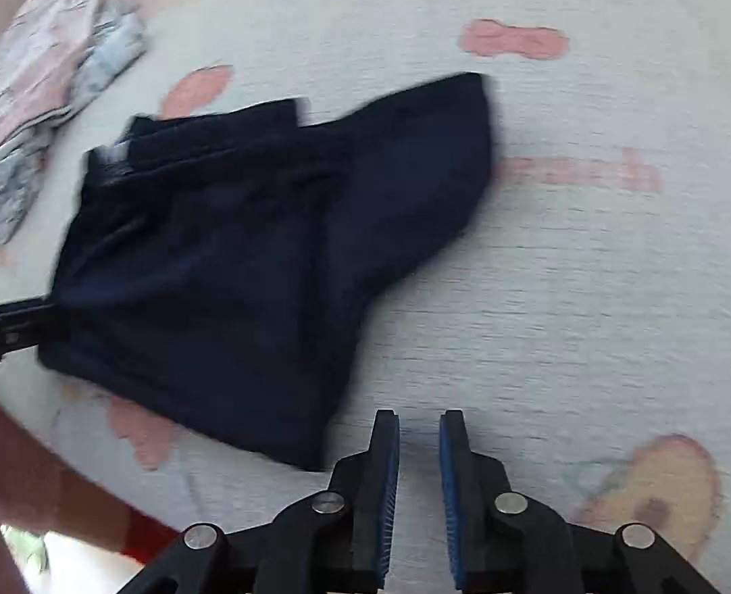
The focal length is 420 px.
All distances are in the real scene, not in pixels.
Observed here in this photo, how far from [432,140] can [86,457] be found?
0.250 metres

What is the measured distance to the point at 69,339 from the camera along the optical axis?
18.7cm

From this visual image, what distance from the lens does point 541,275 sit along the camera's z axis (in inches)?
5.66

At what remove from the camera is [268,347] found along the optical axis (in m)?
0.151

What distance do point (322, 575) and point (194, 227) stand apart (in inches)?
6.05

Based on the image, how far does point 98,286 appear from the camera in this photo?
18.0 cm

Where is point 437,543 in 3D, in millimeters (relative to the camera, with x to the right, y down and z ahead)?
(23, 84, 123)

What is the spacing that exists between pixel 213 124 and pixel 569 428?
20.5 centimetres

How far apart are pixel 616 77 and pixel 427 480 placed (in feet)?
0.685

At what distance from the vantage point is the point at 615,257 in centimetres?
13.6

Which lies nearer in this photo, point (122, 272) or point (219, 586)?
point (219, 586)

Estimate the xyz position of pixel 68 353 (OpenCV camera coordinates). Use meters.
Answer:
(-0.166, 0.027, 0.186)

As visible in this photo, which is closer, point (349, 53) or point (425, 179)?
point (425, 179)

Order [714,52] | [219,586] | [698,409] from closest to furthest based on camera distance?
1. [219,586]
2. [698,409]
3. [714,52]

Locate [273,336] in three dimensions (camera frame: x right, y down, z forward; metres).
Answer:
(-0.034, 0.014, 0.151)

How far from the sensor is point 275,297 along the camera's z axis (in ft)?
0.505

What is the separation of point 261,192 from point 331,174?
0.100ft

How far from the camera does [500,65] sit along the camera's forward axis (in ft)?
0.613

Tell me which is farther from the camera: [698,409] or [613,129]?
[613,129]

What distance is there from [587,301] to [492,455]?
65mm

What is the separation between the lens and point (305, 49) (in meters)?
0.236

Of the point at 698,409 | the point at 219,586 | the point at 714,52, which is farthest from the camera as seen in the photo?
the point at 714,52

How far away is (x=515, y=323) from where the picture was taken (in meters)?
0.141
